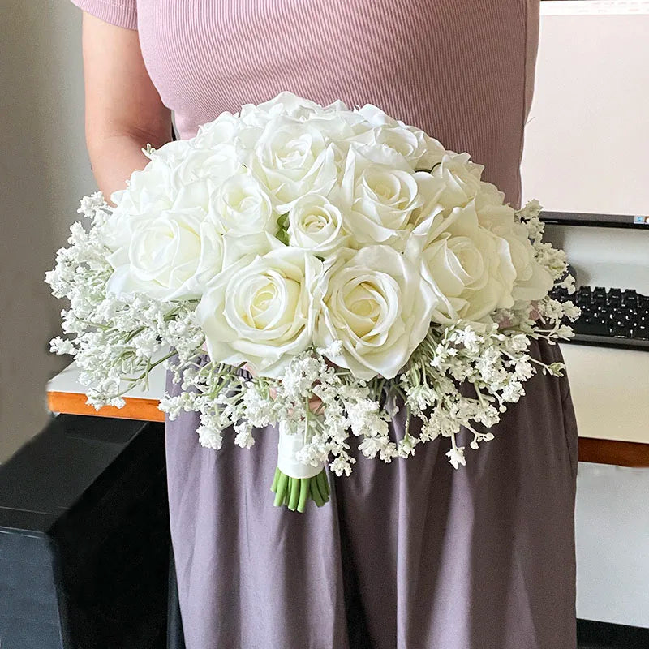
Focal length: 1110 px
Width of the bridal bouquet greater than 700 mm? no
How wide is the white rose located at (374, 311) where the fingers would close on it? Side to side, the width of the white rose located at (374, 311) is about 78 mm.
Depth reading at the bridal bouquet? From the viewpoint of this photo, the bridal bouquet is 646 mm away.
